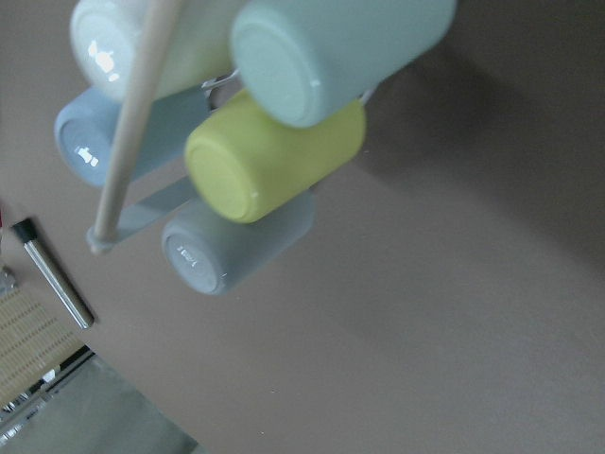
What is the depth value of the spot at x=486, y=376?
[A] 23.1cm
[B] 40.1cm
B

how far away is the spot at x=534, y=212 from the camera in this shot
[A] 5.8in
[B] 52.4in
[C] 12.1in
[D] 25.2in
C

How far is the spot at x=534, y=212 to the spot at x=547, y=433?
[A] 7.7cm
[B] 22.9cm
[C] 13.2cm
B

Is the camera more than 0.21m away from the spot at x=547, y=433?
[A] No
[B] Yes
B

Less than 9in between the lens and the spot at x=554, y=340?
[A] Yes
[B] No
B

